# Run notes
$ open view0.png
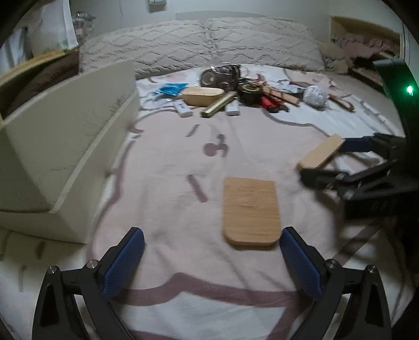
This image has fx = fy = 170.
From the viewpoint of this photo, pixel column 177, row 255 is 9.8 cm away.
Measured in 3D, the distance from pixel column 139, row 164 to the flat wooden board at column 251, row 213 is 12.7 cm.
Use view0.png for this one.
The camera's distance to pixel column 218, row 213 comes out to 12.2 cm.
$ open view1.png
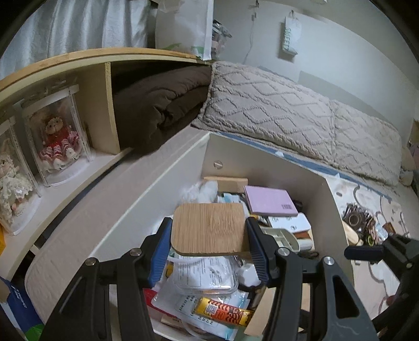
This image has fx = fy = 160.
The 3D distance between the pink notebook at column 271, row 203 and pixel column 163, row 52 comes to 52.6 cm.
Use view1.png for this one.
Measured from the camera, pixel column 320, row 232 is 22.1 cm away.
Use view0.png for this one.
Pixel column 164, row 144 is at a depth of 19.7 cm.
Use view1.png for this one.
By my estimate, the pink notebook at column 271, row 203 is 25.9 cm from the camera.
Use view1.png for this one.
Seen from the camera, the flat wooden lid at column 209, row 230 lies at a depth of 10.9 cm.
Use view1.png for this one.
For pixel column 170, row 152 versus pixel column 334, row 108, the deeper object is pixel column 334, row 108.
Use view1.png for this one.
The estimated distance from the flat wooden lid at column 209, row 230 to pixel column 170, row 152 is 39.7 cm.
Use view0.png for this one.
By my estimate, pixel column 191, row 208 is 12.7 cm from the camera.
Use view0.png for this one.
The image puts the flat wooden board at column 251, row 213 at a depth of 11.0 cm.
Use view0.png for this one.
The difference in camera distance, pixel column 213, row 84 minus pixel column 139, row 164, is 12.4 cm.
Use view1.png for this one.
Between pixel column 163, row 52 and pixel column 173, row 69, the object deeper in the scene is pixel column 173, row 69.
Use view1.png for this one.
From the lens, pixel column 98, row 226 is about 24.4 cm away.
